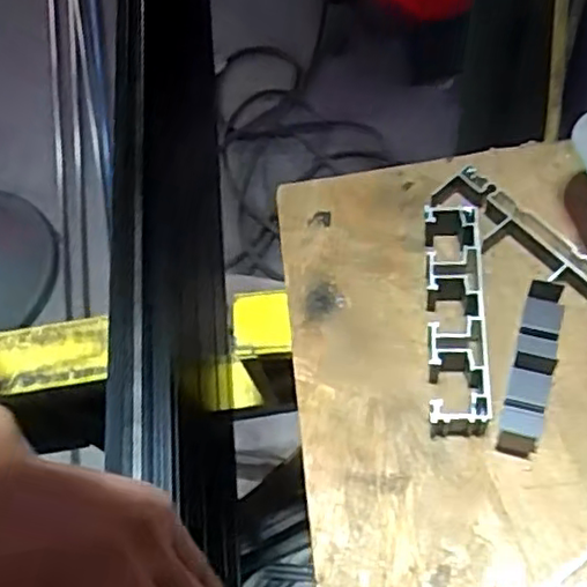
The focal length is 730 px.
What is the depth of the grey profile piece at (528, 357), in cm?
41.3
